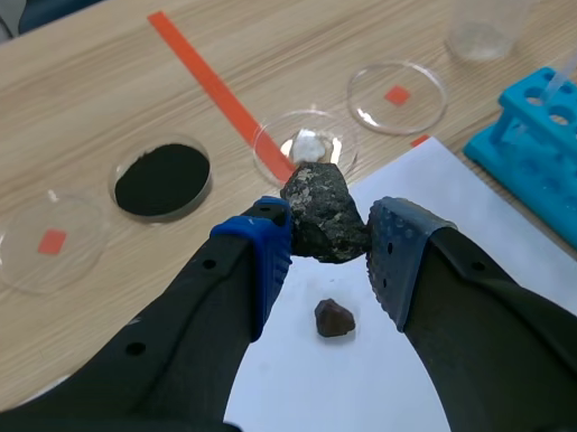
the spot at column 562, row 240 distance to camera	33 cm
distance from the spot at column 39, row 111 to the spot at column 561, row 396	49 cm
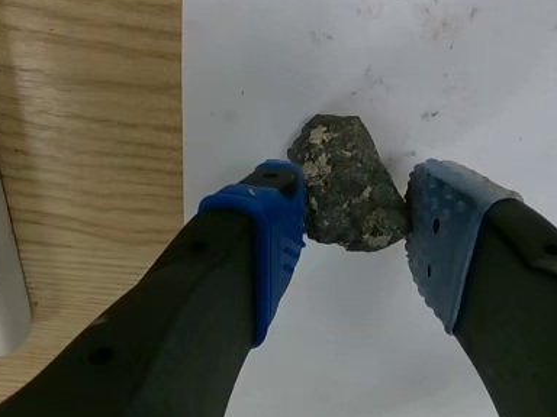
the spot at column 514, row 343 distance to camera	10 cm
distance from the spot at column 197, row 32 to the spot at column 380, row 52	4 cm
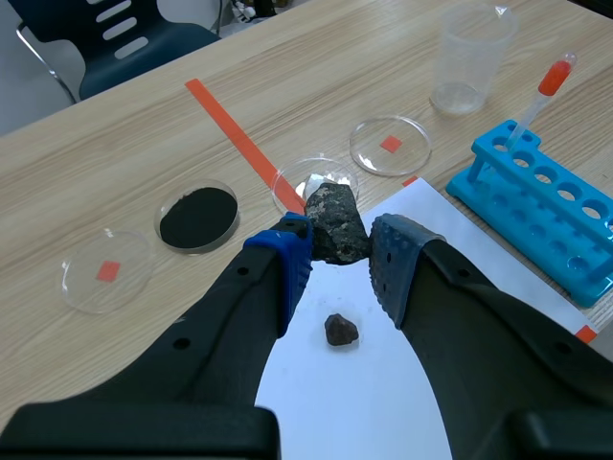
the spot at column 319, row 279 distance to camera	35 cm
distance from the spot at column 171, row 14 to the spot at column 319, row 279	132 cm
